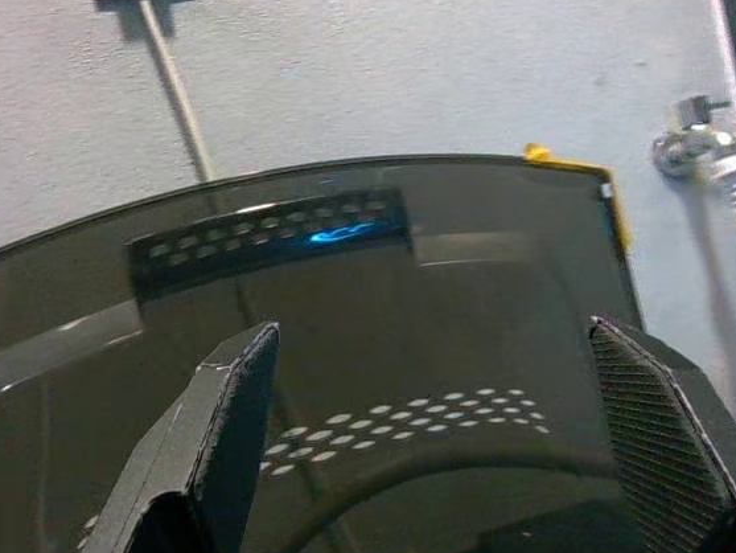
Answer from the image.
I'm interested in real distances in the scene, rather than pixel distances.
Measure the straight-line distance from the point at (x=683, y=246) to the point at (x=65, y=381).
61.3 cm
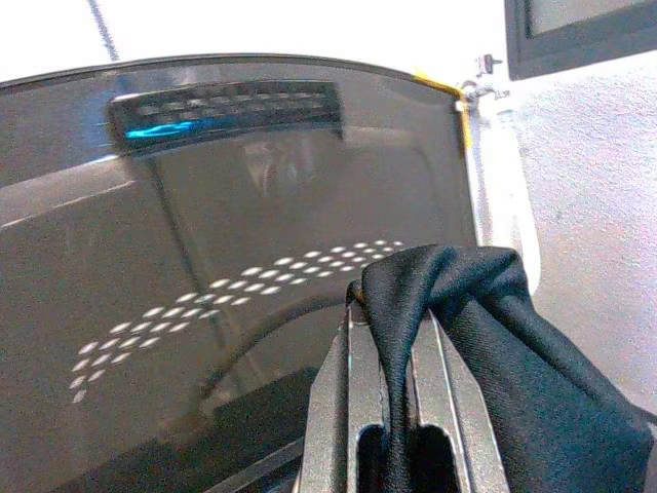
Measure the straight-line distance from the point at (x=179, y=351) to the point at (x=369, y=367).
23.7 cm
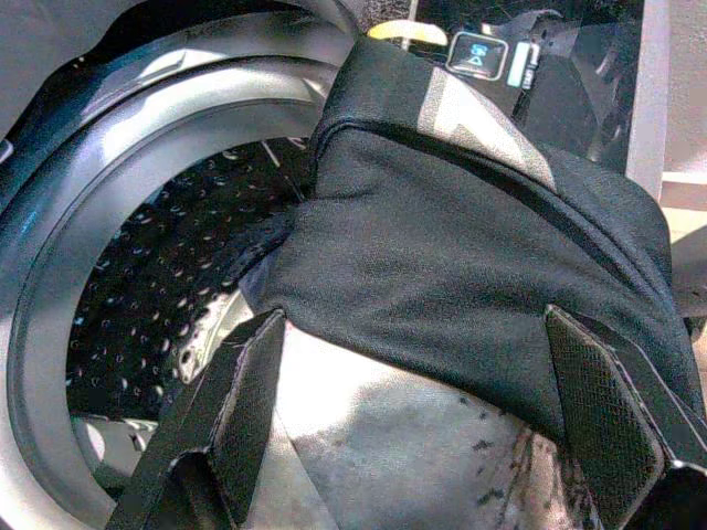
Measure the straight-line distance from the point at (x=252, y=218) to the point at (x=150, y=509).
52.2 cm
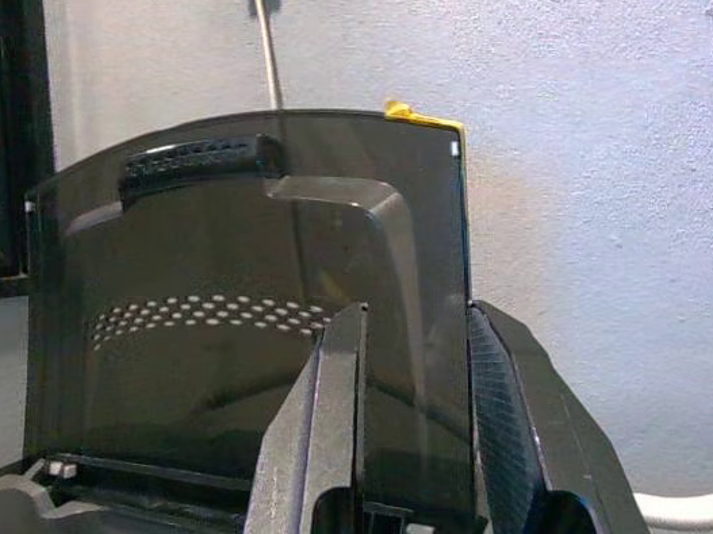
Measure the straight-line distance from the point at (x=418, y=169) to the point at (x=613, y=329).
25.9 cm
